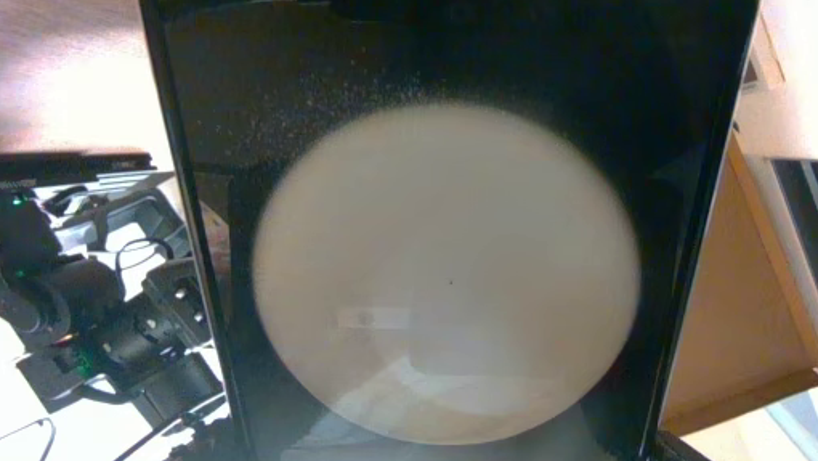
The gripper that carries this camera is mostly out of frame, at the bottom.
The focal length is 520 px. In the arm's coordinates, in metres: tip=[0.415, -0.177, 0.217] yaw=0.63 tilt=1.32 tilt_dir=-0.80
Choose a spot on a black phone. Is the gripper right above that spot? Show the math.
Black phone: at (603, 60)
Where the gripper would land: (448, 455)
Gap right in the picture ≈ 0.048 m
Gap up in the picture ≈ 0.020 m
Picture right, in the arm's axes = (cos(yaw), sin(yaw)) = (cos(0.63), sin(0.63)) = (0.808, 0.589)
Picture up, in the arm's axes = (-sin(yaw), cos(yaw)) = (-0.589, 0.808)
Move = gap right × picture right + gap up × picture up = 0.048 × (0.808, 0.589) + 0.020 × (-0.589, 0.808) = (0.027, 0.044) m
Target = tip + move = (0.415, -0.177) + (0.027, 0.044) = (0.442, -0.133) m
Length of the move = √(0.027² + 0.044²) = 0.052 m
Lined up (within 0.02 m)? 0.052 ≥ 0.02, so no
